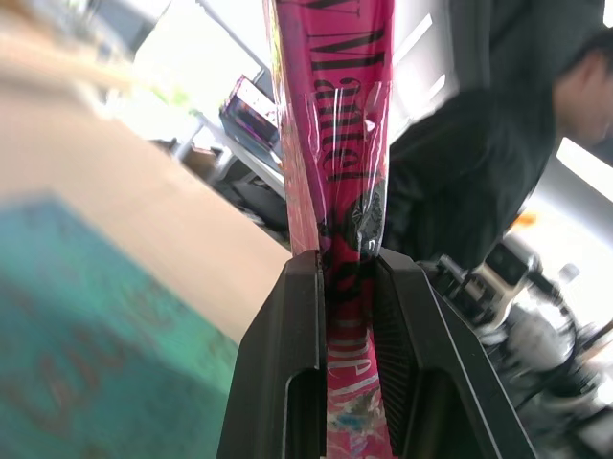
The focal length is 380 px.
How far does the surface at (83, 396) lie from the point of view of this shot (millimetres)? It's about 195 millimetres away.
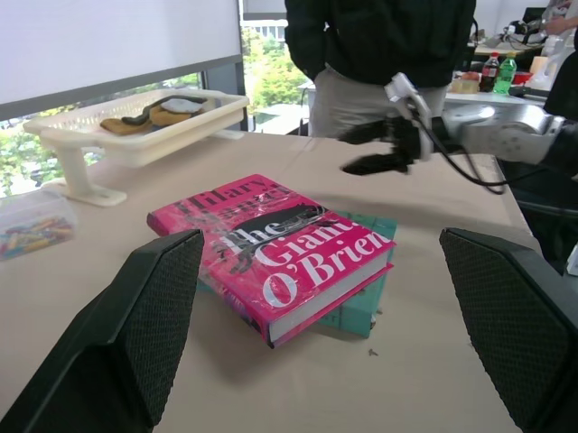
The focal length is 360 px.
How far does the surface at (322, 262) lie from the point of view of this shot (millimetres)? It's about 313 millimetres away.
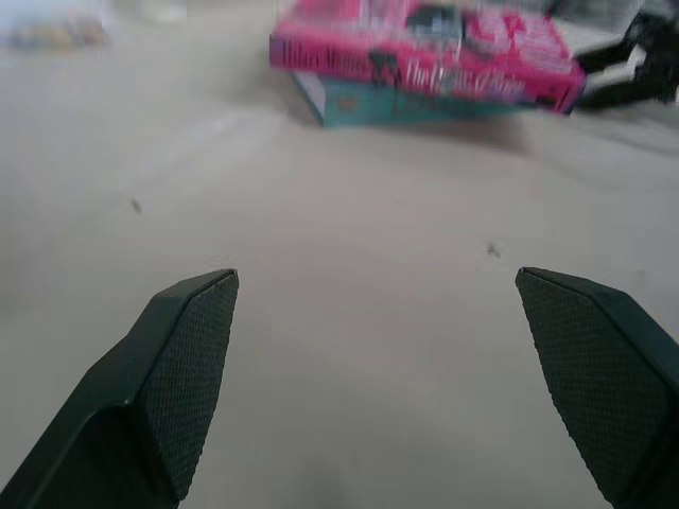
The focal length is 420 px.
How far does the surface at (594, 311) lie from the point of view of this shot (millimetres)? It's about 73 millimetres away.
